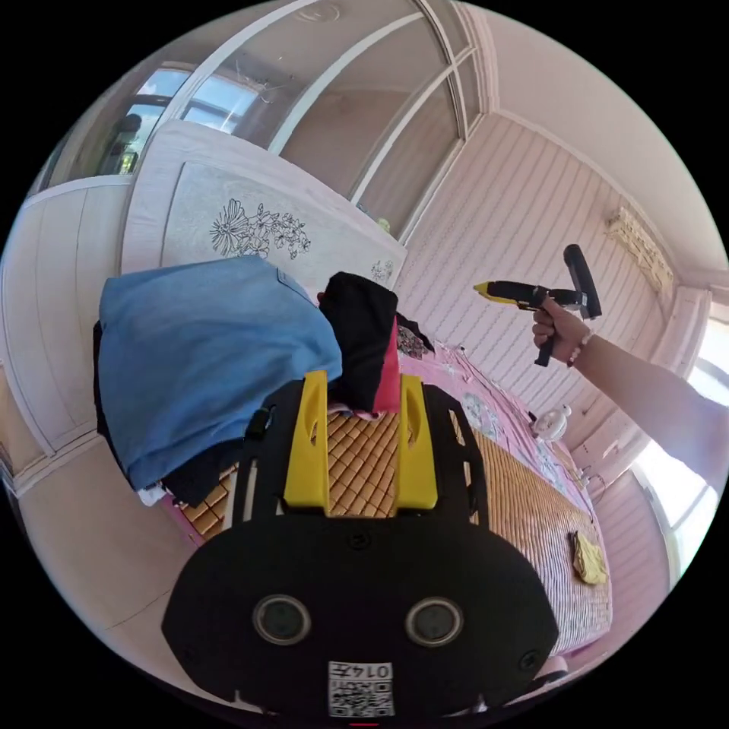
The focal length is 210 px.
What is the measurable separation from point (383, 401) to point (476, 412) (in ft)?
2.473

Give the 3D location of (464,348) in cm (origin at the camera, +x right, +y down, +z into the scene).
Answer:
(98.2, -16.2, 196.9)

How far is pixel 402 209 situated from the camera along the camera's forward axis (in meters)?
1.730

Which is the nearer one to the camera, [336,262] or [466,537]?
[466,537]

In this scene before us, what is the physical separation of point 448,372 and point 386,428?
90.5cm

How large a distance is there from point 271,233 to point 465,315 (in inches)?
70.46

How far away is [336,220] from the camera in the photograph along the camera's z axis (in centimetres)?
89.8

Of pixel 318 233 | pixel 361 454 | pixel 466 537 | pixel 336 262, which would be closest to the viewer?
pixel 466 537

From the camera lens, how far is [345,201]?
33.88 inches

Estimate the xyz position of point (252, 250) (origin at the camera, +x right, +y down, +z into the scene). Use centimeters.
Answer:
(-40.4, -41.4, 65.7)

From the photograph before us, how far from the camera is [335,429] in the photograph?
1.626ft

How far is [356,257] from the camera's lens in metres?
1.224

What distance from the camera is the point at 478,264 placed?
1.710 meters

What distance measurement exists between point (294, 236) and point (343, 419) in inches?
29.22

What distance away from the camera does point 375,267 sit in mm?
1513

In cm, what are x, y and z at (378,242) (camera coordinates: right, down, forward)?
(9.8, -85.6, 136.7)

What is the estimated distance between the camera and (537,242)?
137.9 cm

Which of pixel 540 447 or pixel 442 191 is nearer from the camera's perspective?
pixel 540 447

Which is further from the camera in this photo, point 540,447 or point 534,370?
point 534,370

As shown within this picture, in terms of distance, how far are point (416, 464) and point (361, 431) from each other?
0.486m

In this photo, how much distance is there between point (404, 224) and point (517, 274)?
1.178m

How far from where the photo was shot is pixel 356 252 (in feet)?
3.925

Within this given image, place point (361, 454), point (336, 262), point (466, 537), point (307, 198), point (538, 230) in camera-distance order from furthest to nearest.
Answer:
point (538, 230), point (336, 262), point (307, 198), point (361, 454), point (466, 537)
